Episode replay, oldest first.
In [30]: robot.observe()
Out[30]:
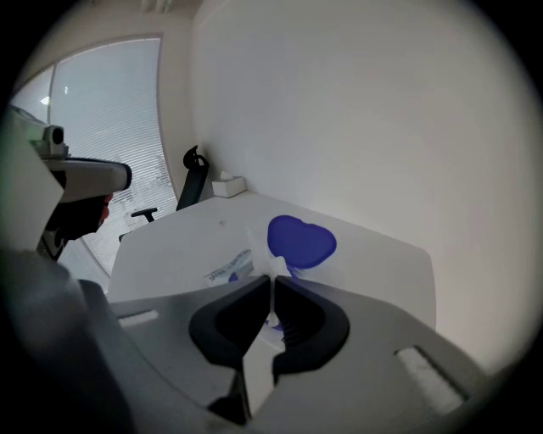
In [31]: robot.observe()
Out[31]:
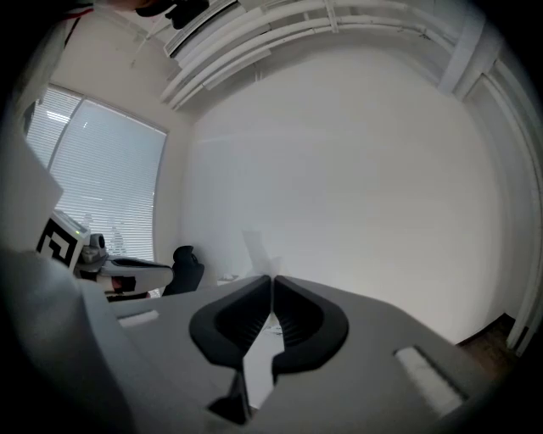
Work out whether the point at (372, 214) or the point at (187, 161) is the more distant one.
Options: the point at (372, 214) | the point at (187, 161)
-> the point at (187, 161)
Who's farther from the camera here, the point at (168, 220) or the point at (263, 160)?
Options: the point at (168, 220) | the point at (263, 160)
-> the point at (168, 220)
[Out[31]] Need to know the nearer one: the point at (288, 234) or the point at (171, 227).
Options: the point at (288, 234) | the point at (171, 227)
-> the point at (288, 234)
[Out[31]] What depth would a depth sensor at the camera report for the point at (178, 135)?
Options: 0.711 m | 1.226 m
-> 1.226 m
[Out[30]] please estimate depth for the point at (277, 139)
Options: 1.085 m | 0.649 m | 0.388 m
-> 0.388 m
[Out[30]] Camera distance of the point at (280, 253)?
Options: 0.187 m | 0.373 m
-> 0.187 m
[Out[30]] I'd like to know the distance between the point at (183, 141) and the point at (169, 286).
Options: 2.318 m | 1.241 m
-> 1.241 m
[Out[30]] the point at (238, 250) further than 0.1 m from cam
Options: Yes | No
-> Yes
